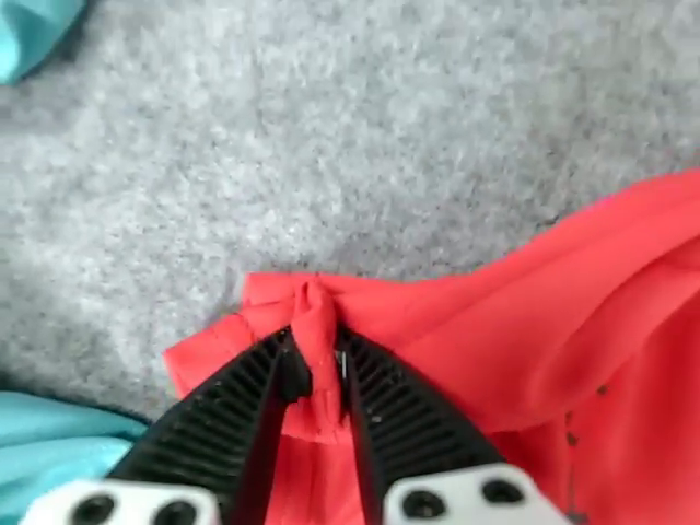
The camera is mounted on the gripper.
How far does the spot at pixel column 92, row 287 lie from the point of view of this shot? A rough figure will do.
That's 0.13 metres.

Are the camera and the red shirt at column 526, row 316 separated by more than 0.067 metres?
yes

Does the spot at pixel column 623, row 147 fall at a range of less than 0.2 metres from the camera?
yes

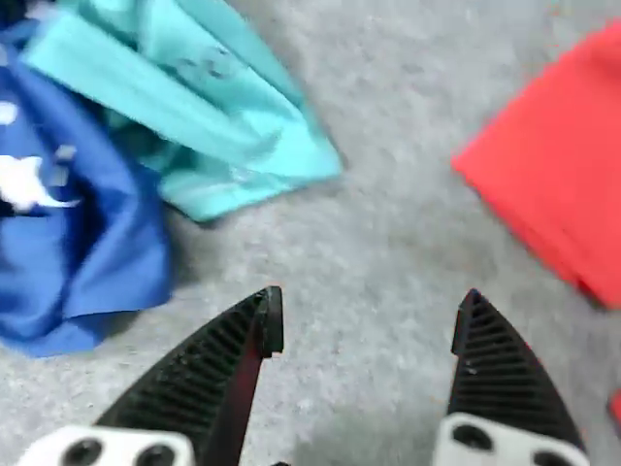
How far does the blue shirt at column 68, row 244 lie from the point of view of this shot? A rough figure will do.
That's 0.20 metres.

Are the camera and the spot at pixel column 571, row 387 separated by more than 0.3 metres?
no

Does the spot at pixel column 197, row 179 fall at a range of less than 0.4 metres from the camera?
yes

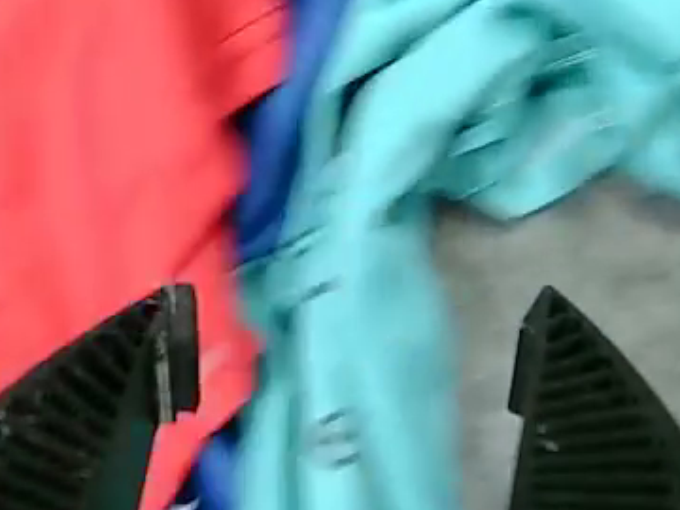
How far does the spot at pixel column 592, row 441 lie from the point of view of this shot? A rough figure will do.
That's 0.10 metres.

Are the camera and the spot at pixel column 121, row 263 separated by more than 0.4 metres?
no

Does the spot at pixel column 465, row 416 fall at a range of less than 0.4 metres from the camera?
yes

